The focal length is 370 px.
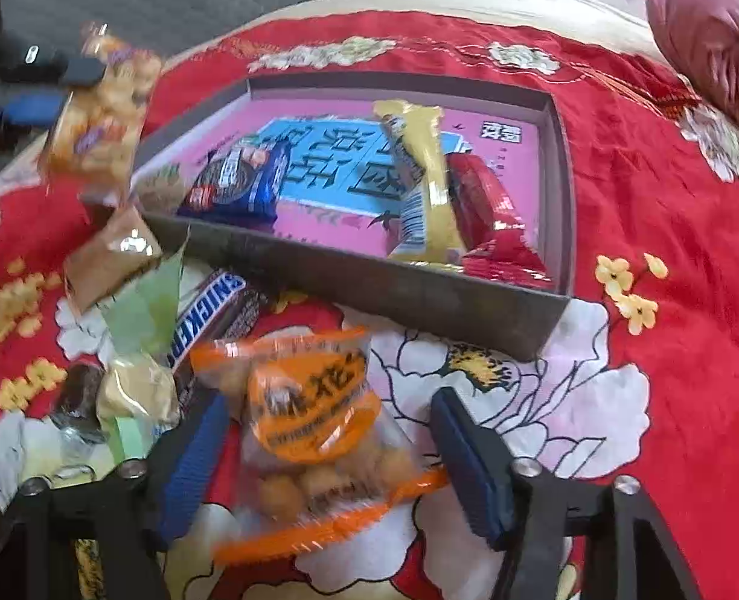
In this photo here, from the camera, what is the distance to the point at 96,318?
0.550ft

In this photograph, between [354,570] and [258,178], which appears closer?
[354,570]

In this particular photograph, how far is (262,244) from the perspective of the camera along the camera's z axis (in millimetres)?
148

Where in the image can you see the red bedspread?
[698, 357]

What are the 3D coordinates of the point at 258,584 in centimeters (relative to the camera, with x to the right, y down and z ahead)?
(-3.1, 8.8, 8.5)

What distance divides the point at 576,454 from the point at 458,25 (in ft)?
1.998

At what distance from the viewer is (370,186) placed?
0.214 metres

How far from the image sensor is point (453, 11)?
60.2 cm

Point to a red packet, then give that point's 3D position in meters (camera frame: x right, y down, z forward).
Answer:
(491, 219), at (0.050, -0.033, 0.143)

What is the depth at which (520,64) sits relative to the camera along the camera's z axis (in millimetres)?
344

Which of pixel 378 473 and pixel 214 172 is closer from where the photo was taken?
pixel 378 473

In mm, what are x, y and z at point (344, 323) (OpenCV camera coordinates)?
(-10, 10, 153)

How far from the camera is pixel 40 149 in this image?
37.1 centimetres

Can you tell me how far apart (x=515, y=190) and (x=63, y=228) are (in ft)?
1.065

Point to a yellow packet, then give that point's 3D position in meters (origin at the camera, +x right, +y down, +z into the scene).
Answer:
(426, 189), at (0.025, -0.047, 0.155)

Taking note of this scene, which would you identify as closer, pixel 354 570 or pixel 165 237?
pixel 354 570

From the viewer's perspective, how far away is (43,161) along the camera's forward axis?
4.45 inches

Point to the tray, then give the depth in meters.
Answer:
(352, 286), 0.147 meters

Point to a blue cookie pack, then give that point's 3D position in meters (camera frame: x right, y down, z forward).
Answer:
[238,176], at (-0.072, -0.070, 0.190)

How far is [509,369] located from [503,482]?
0.066 m

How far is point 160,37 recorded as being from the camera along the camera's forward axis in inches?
22.79

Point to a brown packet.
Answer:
(112,254)

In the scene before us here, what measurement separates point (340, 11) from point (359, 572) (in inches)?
36.74
